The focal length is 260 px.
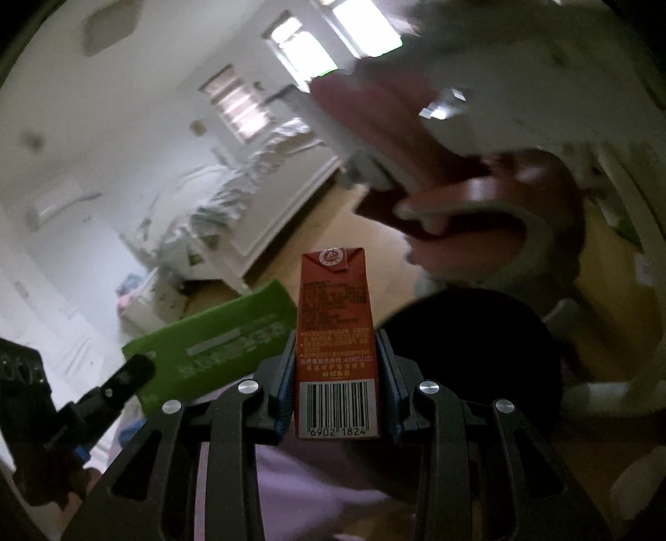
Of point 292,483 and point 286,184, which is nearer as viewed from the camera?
point 292,483

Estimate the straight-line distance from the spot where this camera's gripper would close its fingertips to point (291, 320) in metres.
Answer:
0.03

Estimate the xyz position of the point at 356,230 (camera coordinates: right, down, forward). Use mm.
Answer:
(142, -306, 1632)

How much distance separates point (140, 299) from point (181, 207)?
1554 millimetres

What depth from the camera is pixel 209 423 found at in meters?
0.06

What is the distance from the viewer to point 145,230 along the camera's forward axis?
2.79 m

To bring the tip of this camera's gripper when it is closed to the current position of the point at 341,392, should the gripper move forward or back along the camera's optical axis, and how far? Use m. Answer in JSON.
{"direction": "back", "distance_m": 0.037}

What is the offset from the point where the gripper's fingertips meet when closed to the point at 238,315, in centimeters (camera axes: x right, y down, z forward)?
(-5.4, -1.6, 0.6)

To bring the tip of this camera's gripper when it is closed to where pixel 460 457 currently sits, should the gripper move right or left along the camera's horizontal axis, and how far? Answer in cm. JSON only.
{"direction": "right", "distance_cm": 3.0}

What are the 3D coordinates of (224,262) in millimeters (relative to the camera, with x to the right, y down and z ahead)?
(-758, -105, 1660)

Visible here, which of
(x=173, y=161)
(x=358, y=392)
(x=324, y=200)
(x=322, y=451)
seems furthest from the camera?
(x=173, y=161)

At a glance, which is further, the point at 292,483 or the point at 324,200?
the point at 324,200

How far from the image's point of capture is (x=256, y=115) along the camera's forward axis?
3.50 m

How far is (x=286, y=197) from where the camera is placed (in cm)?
203.1

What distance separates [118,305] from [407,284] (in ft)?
9.80

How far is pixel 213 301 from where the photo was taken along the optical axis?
87.24 inches

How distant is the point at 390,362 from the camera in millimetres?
92

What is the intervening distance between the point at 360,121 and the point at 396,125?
0.188 ft

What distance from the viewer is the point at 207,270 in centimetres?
192.5

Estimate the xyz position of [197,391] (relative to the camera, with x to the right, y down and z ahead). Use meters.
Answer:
(-0.074, 0.062, 0.116)

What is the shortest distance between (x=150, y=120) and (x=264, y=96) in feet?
6.14

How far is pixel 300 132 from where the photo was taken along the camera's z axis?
208.0 cm

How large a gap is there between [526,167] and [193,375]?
703 mm

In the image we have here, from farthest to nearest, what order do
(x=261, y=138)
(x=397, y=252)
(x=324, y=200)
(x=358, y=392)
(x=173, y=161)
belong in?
(x=261, y=138) > (x=173, y=161) > (x=324, y=200) > (x=397, y=252) > (x=358, y=392)

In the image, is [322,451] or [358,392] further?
[322,451]

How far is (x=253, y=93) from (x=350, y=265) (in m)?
4.53

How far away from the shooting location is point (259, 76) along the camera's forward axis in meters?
3.01
